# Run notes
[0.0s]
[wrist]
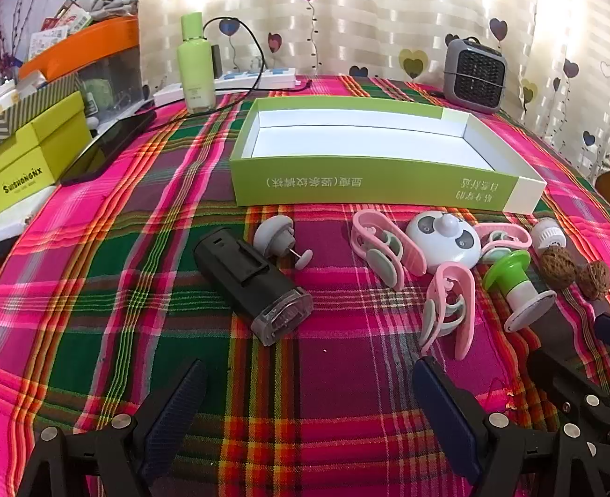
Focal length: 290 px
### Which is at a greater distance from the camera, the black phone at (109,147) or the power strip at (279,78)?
power strip

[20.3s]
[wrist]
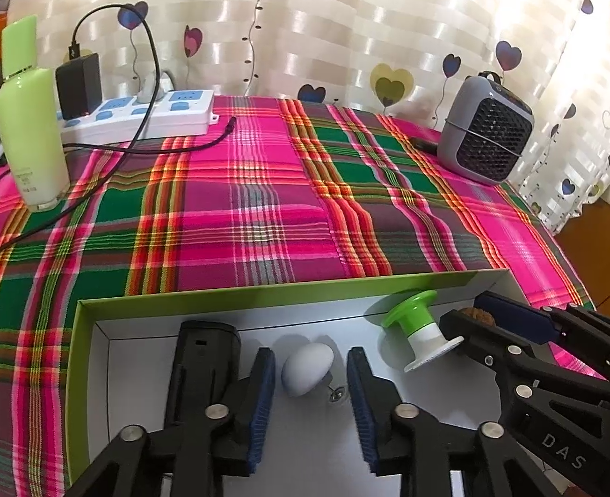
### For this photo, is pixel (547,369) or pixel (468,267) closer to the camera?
pixel (547,369)

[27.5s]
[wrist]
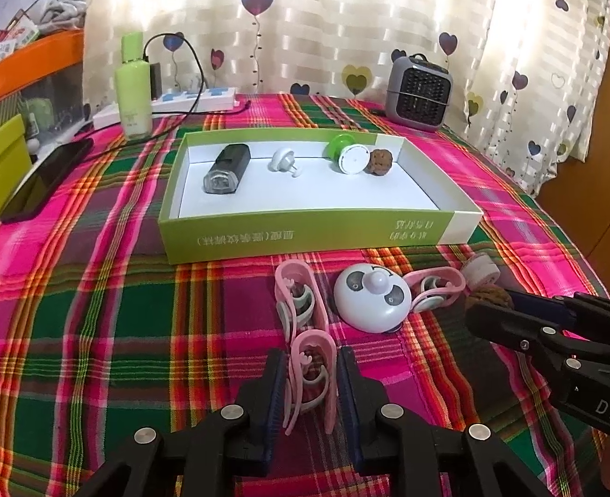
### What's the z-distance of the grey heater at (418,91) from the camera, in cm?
42.1

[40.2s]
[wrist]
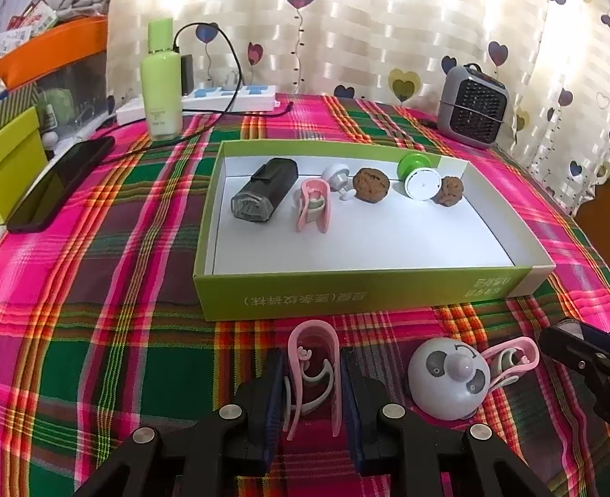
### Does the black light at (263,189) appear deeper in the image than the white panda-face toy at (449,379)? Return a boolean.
True

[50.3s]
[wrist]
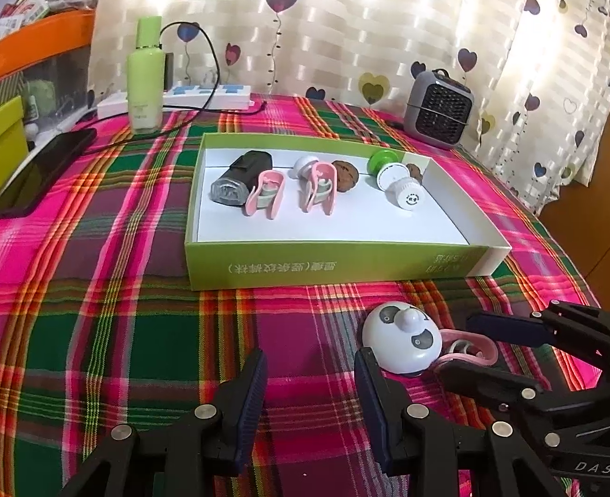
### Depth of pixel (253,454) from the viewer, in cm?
9.7

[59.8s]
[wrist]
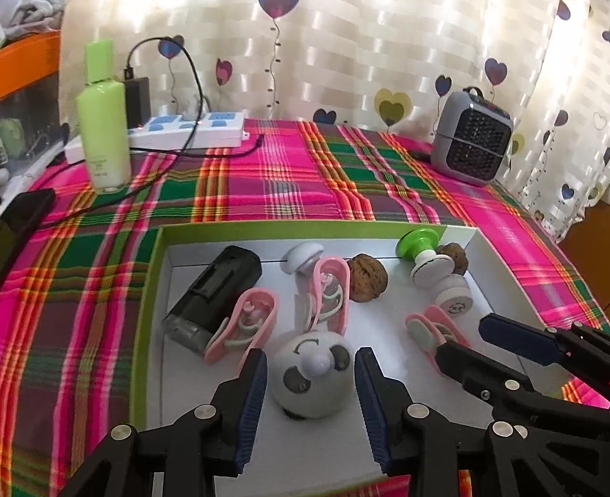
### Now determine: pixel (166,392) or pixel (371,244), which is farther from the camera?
pixel (371,244)

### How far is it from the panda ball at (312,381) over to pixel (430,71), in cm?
54.7

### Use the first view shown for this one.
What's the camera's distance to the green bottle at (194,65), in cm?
31.2

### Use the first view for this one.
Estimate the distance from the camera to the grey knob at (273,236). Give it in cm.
14.1

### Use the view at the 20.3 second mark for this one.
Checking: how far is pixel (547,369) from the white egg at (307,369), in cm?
9.9

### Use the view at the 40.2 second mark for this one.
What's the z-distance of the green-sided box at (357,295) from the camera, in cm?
13.9

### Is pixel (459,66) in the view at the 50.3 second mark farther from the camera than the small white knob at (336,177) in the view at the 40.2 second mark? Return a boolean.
True

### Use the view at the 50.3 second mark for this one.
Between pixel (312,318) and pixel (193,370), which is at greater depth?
pixel (312,318)

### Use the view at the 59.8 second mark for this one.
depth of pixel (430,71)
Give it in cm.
42.6

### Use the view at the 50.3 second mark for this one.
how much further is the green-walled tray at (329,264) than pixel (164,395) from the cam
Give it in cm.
5.1

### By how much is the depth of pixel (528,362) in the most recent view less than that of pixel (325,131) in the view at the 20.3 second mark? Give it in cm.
15.6

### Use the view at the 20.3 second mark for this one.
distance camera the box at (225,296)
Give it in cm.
10.9

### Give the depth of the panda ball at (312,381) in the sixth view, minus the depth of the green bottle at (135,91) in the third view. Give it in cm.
-16.9

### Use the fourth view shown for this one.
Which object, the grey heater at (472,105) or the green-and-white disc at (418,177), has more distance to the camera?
grey heater

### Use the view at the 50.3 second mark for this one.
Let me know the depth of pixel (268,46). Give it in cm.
45.4

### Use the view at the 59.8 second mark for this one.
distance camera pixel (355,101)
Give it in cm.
47.0

